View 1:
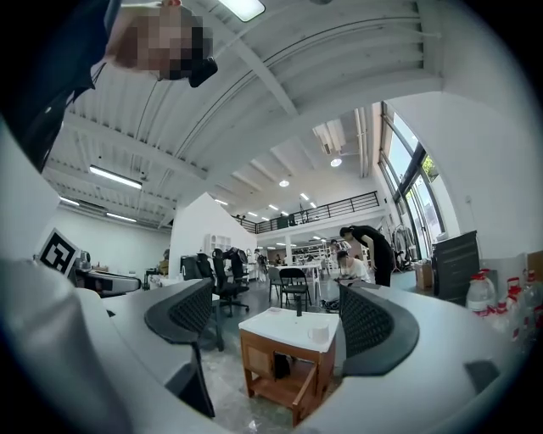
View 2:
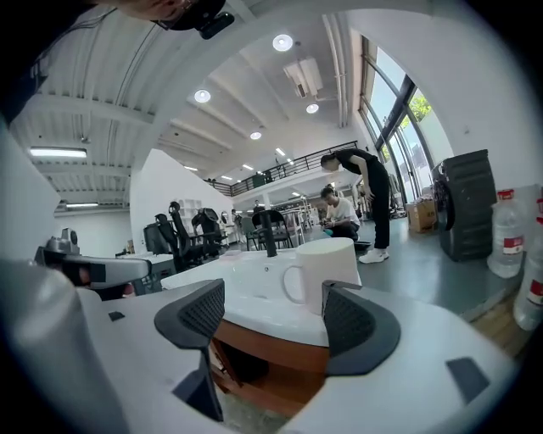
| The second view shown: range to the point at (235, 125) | 5.39 meters |
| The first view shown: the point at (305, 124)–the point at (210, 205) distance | 4.18 meters |
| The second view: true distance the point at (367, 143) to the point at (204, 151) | 8.23 meters |
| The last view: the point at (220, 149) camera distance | 6.95 meters |
